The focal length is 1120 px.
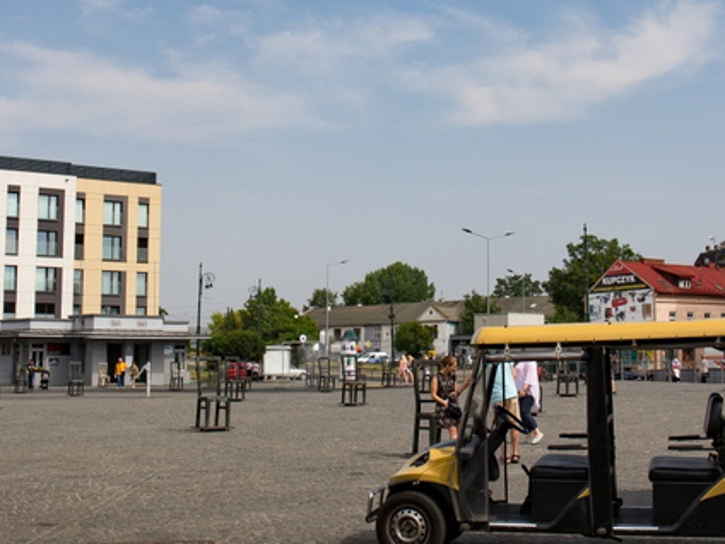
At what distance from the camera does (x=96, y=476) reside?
15.1 m

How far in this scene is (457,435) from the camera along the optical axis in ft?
29.9

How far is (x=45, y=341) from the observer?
220ft

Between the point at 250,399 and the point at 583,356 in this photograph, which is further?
the point at 250,399

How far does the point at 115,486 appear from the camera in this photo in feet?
45.9

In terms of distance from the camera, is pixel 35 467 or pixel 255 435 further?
pixel 255 435

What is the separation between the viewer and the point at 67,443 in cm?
2038

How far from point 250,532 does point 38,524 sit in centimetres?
216

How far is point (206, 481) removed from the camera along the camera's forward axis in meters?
14.4

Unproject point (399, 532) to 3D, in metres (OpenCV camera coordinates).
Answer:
(0.30, 2.08, 9.03)

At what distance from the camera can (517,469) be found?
9.60 metres

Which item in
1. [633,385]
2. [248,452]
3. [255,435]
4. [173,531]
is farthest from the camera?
[633,385]

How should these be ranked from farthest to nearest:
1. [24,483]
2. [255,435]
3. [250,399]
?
[250,399]
[255,435]
[24,483]

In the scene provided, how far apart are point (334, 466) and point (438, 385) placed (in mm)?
2268

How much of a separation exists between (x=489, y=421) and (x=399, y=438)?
448 inches

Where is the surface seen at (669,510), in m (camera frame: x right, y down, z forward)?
(2.35, 1.83, 8.49)

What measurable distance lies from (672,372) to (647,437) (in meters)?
39.3

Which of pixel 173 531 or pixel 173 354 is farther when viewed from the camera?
pixel 173 354

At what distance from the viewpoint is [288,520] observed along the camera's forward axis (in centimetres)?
1111

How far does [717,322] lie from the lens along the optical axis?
858cm

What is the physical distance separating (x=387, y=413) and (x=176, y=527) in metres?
18.7

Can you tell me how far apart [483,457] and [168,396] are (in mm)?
36662

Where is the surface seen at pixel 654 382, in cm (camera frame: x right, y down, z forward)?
(1477, 560, 5586)
